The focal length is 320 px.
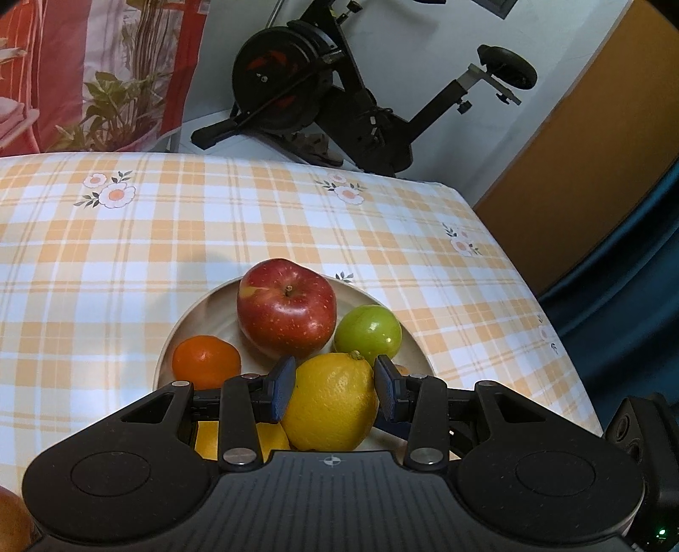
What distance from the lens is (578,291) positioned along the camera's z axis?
683 mm

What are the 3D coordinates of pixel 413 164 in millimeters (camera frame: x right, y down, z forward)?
(358, -537, 1290)

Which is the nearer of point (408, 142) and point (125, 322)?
point (125, 322)

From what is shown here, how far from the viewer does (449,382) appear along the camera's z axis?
0.264 meters

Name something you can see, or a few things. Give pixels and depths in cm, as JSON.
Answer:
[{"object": "beige plate", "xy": [187, 323], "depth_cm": 18.1}, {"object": "orange", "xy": [206, 361], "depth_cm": 16.2}, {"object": "red apple", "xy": [287, 312], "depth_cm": 17.7}, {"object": "exercise bike", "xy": [340, 94], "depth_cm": 100.1}, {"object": "yellow lemon", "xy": [331, 404], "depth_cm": 13.6}, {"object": "green fruit", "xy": [368, 336], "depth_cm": 21.0}]

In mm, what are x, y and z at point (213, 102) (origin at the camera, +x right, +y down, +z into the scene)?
(-554, -865, 1226)

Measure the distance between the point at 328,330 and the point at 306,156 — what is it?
1234mm

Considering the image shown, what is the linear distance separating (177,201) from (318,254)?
147 mm

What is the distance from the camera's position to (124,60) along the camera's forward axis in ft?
1.431

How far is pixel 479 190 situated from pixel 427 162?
25.6 cm

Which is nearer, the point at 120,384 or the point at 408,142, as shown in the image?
the point at 120,384

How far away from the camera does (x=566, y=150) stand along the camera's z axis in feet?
1.756

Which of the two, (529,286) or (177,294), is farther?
(529,286)

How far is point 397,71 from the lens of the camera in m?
1.065

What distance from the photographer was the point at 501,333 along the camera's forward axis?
1.103 feet

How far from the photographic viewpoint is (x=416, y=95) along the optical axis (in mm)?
1092

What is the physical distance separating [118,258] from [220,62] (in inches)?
52.50

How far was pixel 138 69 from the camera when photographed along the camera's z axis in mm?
494
